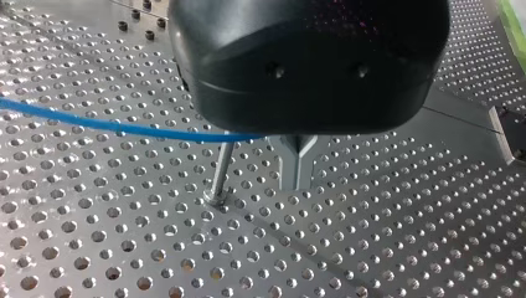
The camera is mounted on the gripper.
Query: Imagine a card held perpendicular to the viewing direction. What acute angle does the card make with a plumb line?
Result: Approx. 44 degrees
